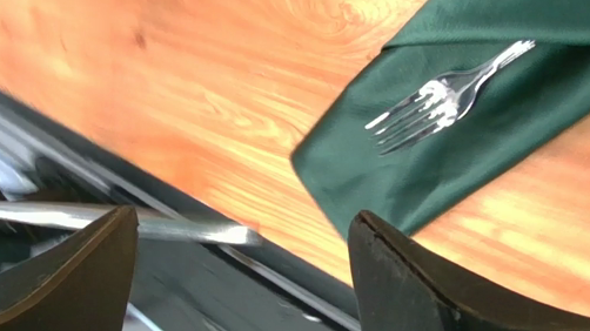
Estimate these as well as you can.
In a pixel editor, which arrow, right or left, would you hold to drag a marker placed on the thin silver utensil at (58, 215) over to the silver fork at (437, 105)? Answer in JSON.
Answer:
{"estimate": "right"}
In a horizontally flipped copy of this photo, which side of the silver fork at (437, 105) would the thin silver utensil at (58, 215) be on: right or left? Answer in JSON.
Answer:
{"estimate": "right"}
